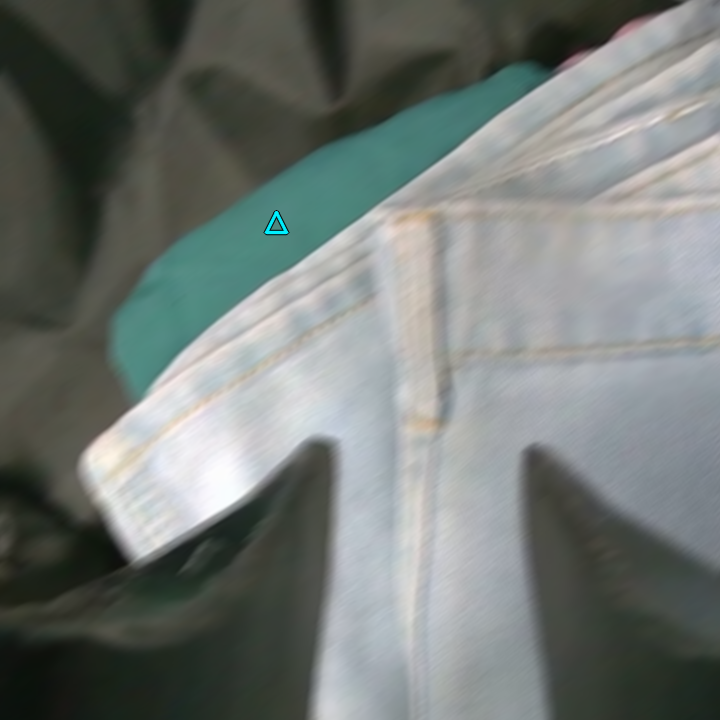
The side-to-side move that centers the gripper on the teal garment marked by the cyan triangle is 4.8 centimetres to the left.
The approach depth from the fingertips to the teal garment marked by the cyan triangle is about 10.5 centimetres.
